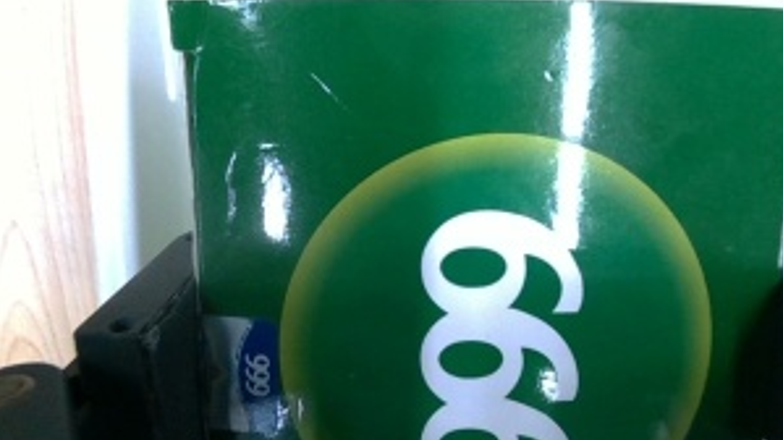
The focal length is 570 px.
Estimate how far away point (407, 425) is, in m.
0.077
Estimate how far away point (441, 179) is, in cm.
7.2
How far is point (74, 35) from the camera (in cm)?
20.9
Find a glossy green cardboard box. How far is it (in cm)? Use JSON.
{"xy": [493, 166], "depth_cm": 7.2}
